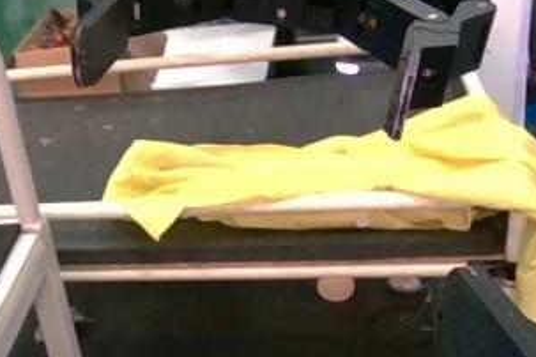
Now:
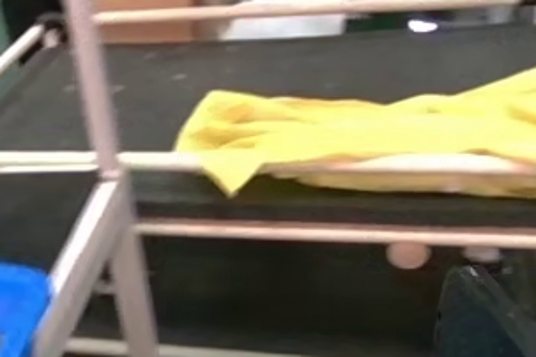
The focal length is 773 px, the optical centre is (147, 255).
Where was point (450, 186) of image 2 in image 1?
[360, 221]
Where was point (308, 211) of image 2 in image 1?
[231, 251]
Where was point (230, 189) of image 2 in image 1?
[156, 234]
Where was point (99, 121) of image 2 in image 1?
[18, 177]
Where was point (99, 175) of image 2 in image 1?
[22, 228]
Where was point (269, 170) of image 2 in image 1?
[192, 214]
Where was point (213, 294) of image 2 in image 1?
[150, 335]
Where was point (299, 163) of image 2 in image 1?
[220, 206]
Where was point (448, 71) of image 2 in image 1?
[358, 113]
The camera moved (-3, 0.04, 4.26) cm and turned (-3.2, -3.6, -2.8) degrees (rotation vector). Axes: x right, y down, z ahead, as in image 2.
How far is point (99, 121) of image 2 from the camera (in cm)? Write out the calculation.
Same point in image 1: (18, 177)
Lens distortion: small
With the camera's turn undone = (18, 177) rotated by (3.2, 3.6, 2.8) degrees = (72, 129)
Parallax in x = 72 - 99 = -27 px
Pixels from centre = 72 - 147 = -75 px
Depth = (focal length * move right - pixels from centre * move ahead) / parallax = (773 * (-3) - (-75) * 4.26) / (-27) = (-2319 - (-319.5)) / (-27) = -1999.5 / (-27) = 74.1 cm
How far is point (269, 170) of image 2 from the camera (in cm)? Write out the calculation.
Same point in image 1: (192, 214)
Lens distortion: small
With the camera's turn undone = (192, 214) rotated by (3.2, 3.6, 2.8) degrees = (244, 174)
Parallax in x = 244 - 269 = -25 px
Pixels from centre = 244 - 147 = 97 px
Depth = (focal length * move right - pixels from centre * move ahead) / parallax = (773 * (-3) - 97 * 4.26) / (-25) = (-2319 - 413.22) / (-25) = -2732.22 / (-25) = 109.3 cm
